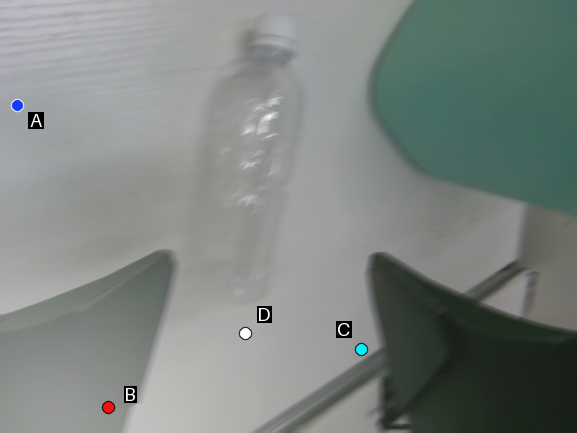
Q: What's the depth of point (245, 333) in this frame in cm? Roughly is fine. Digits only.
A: 36
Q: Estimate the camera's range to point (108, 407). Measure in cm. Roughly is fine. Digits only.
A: 10
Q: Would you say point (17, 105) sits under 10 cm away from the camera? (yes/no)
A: no
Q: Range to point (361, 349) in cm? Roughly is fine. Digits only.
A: 47
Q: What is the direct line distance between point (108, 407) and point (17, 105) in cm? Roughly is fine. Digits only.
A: 20
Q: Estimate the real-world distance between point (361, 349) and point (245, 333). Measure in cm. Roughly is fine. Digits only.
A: 19
